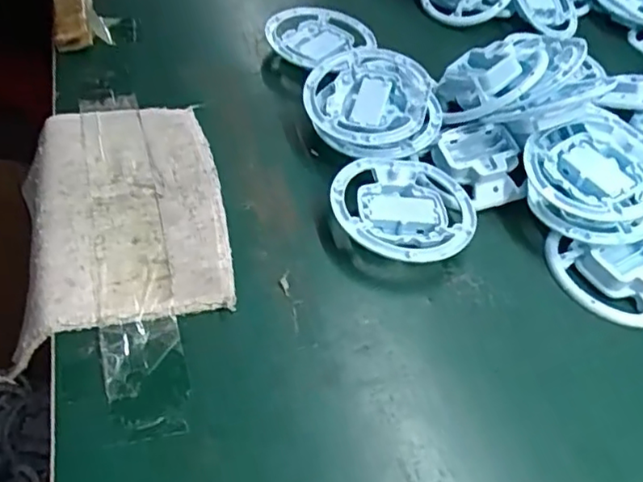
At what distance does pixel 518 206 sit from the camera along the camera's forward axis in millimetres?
494

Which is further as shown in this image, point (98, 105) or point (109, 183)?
point (98, 105)

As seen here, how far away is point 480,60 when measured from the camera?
0.55 m

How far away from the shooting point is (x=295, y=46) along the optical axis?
2.034 ft

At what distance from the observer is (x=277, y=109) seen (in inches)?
22.50

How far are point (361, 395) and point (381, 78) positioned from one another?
0.940 ft

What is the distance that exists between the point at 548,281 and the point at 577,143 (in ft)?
0.39

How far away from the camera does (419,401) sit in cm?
36.9

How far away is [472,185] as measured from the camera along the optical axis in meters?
0.50

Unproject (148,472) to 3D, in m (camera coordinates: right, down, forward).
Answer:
(-0.089, 0.119, 0.320)

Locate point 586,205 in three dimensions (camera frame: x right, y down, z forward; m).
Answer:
(0.196, -0.026, 0.460)

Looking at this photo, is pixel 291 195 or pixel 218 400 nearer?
pixel 218 400

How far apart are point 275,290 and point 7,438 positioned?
27.82 inches

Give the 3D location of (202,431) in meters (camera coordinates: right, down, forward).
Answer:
(-0.065, 0.103, 0.337)

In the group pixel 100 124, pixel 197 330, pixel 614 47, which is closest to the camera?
pixel 197 330

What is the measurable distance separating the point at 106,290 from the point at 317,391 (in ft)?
0.47

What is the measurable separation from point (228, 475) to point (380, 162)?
263 millimetres

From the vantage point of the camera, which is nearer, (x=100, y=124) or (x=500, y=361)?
(x=500, y=361)

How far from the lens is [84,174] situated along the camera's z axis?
0.45 metres

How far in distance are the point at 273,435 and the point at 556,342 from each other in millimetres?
208

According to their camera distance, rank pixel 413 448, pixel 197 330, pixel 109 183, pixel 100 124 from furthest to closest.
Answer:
1. pixel 100 124
2. pixel 109 183
3. pixel 197 330
4. pixel 413 448

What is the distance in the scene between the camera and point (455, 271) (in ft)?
1.45

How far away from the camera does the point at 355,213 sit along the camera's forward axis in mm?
450
